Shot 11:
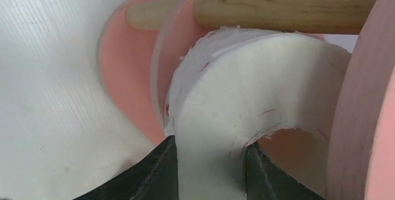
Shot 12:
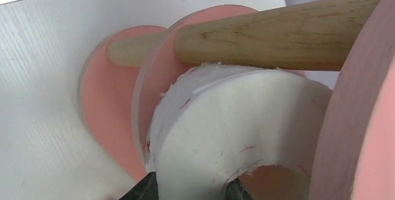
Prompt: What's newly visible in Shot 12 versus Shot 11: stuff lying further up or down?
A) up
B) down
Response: A)

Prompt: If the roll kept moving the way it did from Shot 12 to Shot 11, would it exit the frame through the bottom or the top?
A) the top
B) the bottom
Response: A)

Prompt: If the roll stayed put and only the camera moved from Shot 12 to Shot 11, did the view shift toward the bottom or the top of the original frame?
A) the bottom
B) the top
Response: A)

